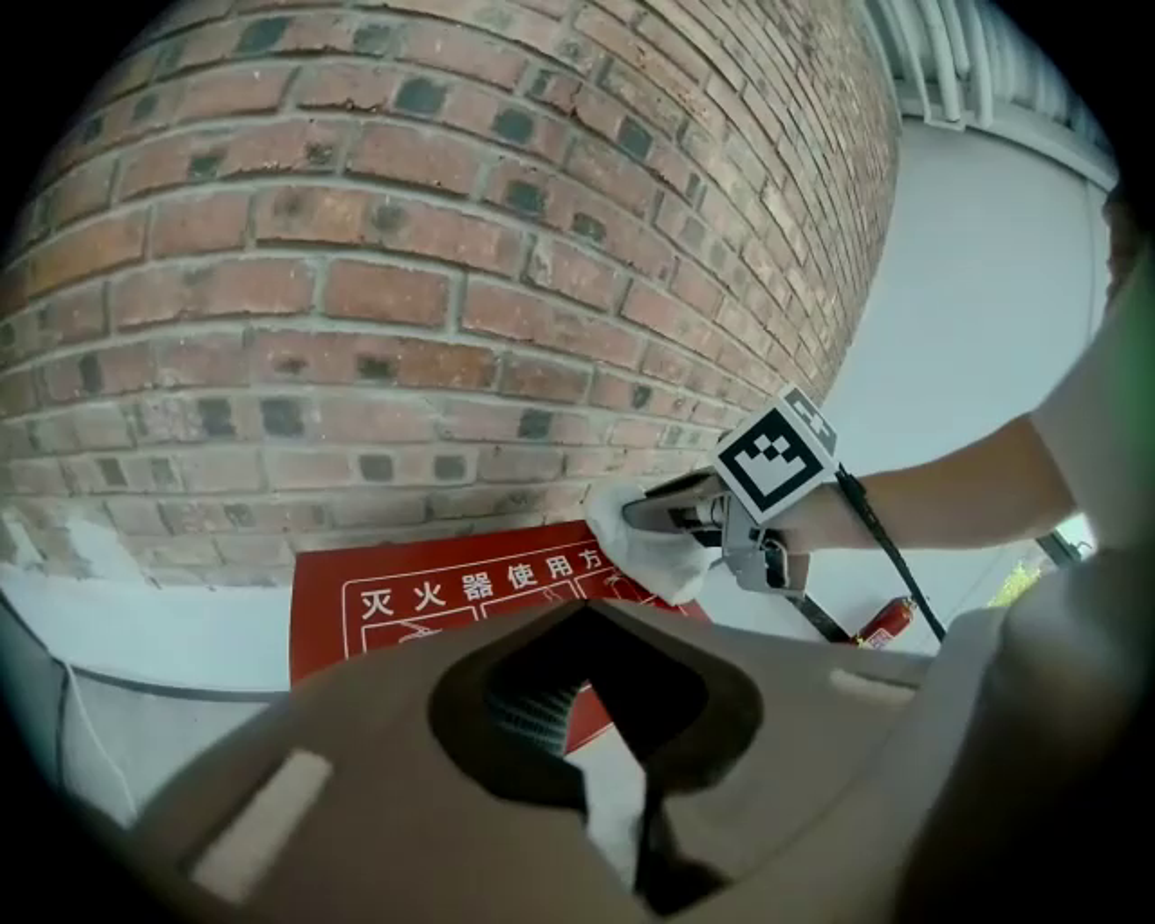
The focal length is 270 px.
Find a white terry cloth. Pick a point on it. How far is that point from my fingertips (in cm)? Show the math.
Where the fingertips would meet: at (599, 590), depth ≈ 11.0 cm
White terry cloth: at (668, 563), depth ≈ 26.6 cm
Forward = object depth − fingertip depth = 26.6 − 11.0 = 15.6 cm
Right of the fingertips ≈ 8.3 cm
Down from the fingertips ≈ 4.9 cm
Straight-line distance = √(forward² + right² + down²) = √(15.6² + 8.3² + 4.9²) = 18.3 cm
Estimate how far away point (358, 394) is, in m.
0.213
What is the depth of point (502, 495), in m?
0.378
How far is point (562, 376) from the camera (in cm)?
31.9
